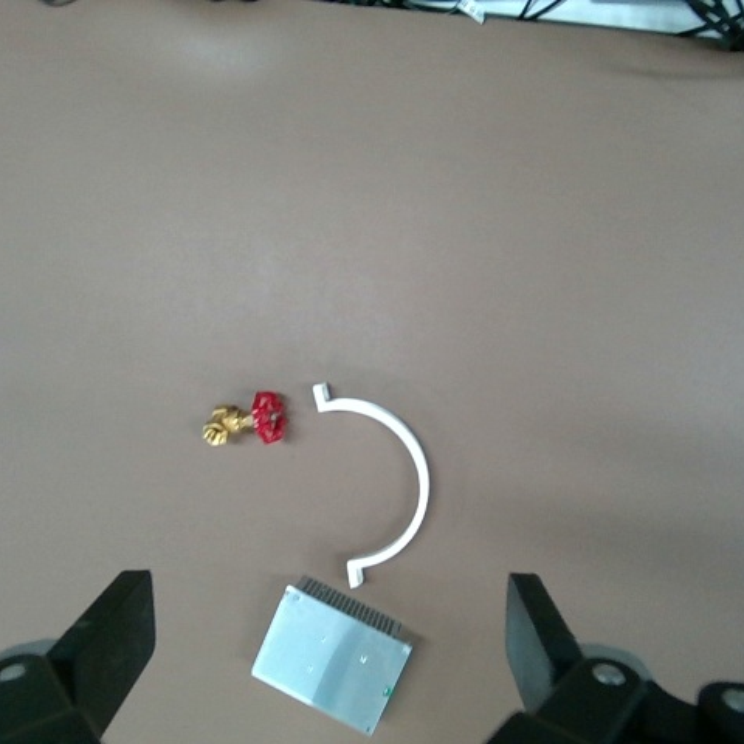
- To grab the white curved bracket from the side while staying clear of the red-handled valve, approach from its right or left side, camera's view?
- Right.
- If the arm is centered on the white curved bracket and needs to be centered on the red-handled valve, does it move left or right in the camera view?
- Left.
